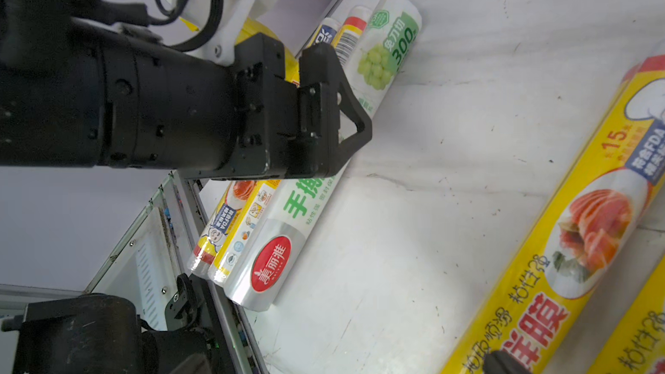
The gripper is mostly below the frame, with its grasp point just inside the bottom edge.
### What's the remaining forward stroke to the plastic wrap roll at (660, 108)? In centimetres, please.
9.1 cm more.

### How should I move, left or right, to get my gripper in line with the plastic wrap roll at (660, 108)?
Easy: right.

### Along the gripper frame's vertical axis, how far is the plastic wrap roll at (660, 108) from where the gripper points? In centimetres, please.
It's 6.4 cm up in the gripper's frame.

